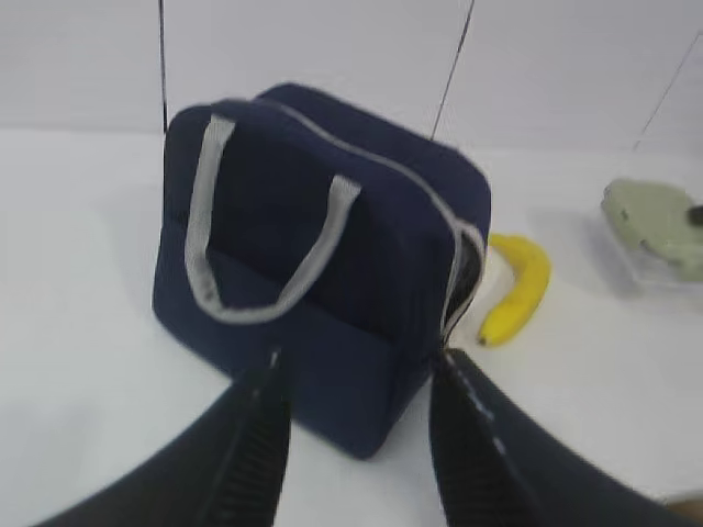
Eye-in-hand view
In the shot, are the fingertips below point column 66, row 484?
no
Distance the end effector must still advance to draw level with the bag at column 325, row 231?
19.5 cm
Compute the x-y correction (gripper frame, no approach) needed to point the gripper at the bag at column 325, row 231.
left by 1.9 cm, down by 3.2 cm
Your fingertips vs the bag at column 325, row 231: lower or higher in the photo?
lower
